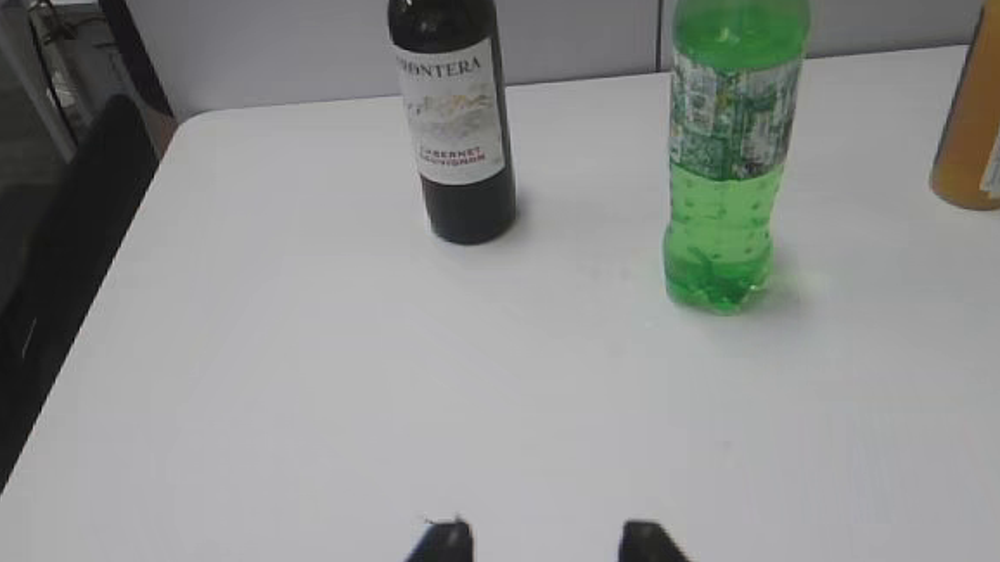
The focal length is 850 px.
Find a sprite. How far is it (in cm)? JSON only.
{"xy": [729, 135], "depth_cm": 40.1}
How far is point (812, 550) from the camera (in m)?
0.388
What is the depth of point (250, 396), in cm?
47.1
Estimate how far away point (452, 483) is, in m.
0.424
